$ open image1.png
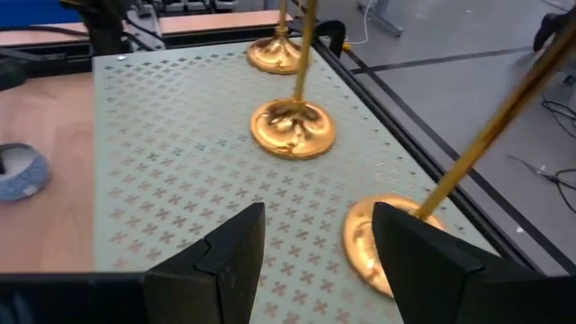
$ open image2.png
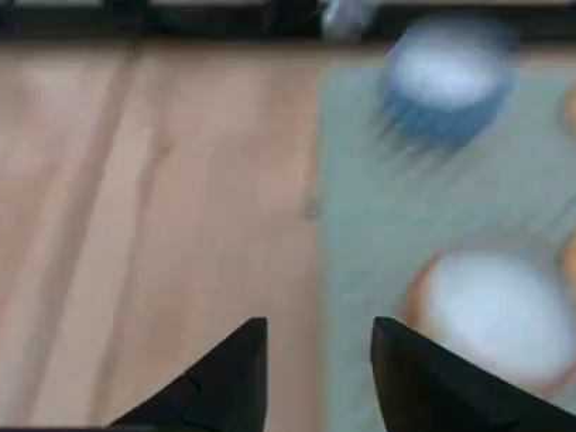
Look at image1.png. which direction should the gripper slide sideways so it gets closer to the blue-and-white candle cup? Left.
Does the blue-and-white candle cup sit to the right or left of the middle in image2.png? Right.
